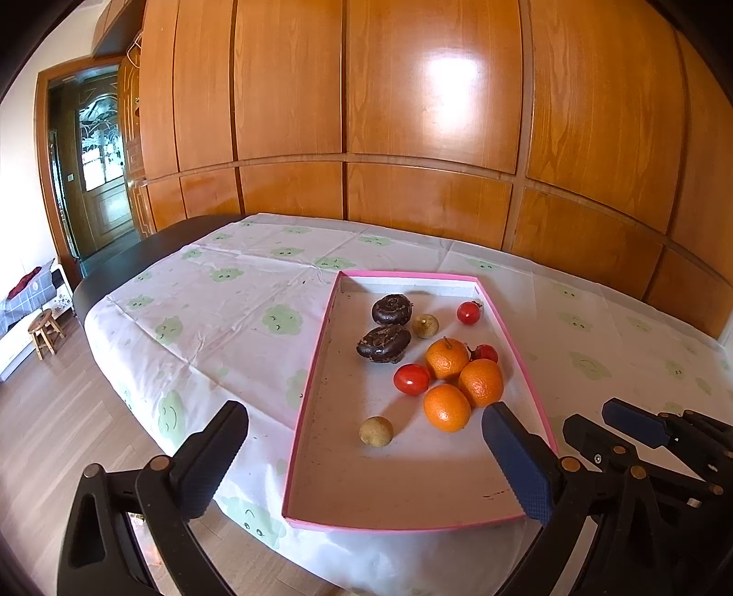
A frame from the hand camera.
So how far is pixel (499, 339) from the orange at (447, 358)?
8.9 cm
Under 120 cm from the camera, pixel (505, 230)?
yes
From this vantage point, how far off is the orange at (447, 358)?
23.4 cm
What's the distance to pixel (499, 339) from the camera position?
28.1 cm
